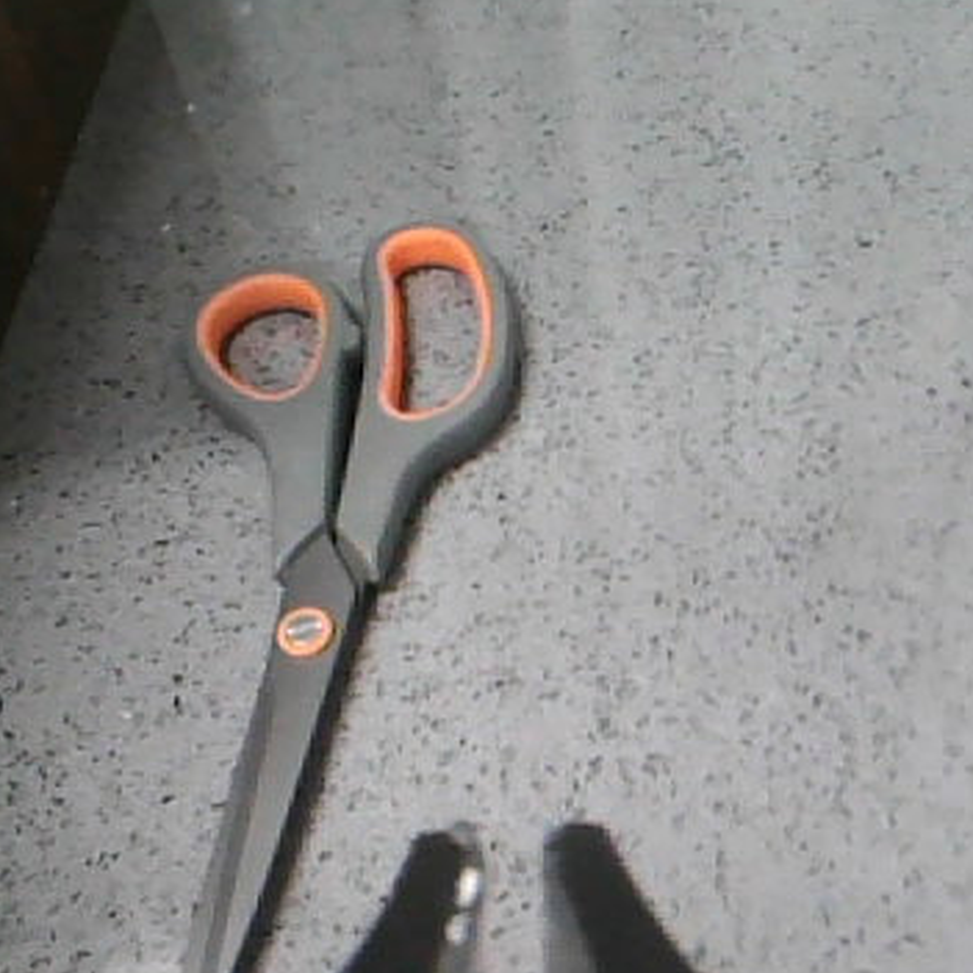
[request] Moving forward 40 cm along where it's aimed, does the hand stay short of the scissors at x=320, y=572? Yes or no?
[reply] no
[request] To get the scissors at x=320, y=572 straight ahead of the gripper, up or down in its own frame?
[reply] down
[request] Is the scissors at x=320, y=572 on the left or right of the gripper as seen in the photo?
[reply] left
